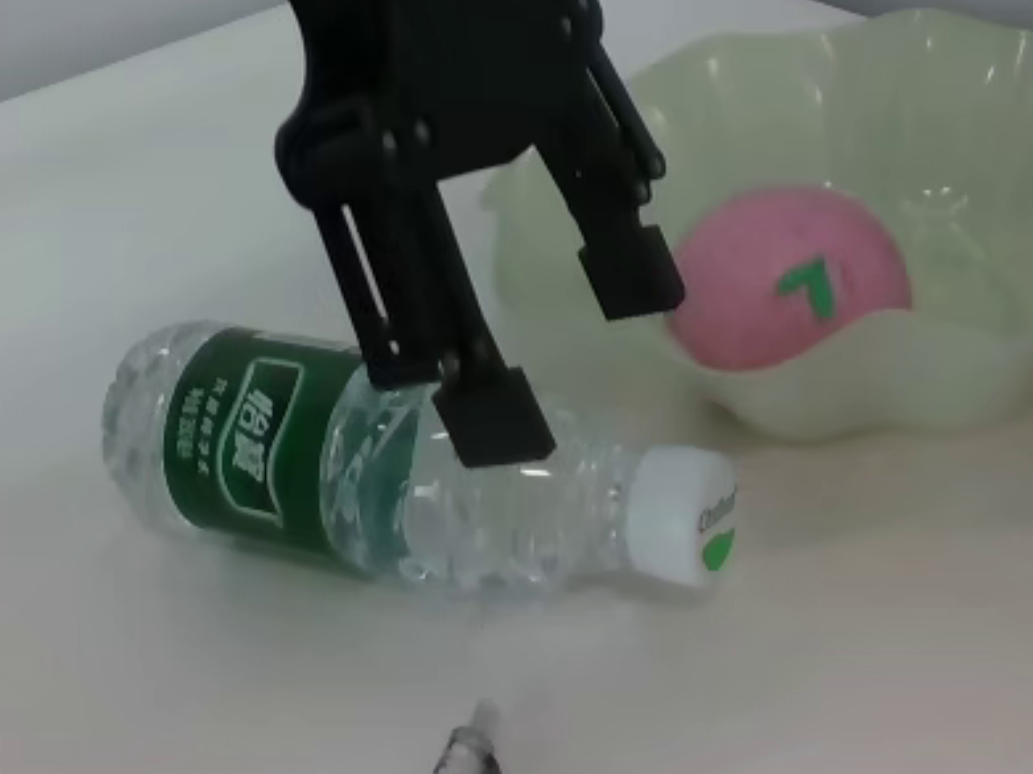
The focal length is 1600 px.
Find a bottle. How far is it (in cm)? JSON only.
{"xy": [397, 468], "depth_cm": 40.5}
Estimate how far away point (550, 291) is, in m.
0.478
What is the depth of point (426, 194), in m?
0.323
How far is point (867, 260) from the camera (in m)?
0.442
